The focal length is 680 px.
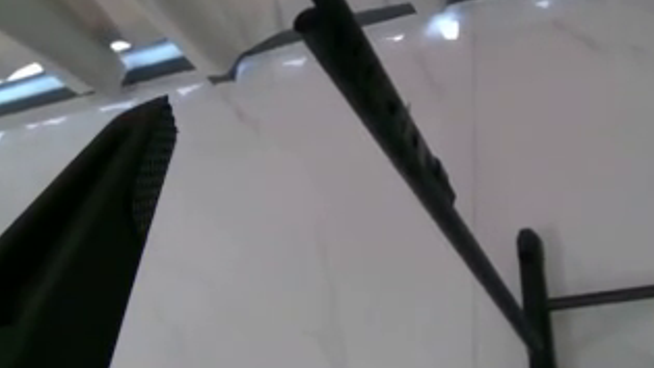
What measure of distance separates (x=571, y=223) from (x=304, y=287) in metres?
0.497

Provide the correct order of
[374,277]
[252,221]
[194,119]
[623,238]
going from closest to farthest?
[623,238] < [374,277] < [252,221] < [194,119]

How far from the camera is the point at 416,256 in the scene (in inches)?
47.13

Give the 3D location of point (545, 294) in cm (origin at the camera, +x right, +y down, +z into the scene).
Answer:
(34.5, 17.3, 104.6)

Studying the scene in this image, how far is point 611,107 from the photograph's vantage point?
1.167 meters

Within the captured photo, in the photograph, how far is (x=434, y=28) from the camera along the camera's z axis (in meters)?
1.456

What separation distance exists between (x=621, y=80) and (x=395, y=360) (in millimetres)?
645

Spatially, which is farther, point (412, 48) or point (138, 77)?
point (138, 77)

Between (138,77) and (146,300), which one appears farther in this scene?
(138,77)

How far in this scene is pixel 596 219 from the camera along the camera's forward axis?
1080mm

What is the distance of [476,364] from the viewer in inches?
41.46

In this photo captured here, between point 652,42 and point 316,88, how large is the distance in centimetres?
71.2

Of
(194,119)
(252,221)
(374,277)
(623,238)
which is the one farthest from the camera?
(194,119)

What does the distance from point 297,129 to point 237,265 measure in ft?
1.057

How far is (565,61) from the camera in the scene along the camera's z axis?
1260mm

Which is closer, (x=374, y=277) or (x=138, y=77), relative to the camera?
(x=374, y=277)

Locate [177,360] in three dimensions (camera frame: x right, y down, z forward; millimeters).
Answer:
(-277, 331, 1314)

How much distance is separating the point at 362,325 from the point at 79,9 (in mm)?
1059

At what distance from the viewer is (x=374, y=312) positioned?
3.867 feet

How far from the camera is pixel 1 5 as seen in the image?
1514 millimetres

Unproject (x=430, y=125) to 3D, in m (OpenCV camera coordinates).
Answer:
(0.211, -0.116, 1.331)

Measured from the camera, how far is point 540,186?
1.158 meters

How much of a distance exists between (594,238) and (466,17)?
1.954 ft
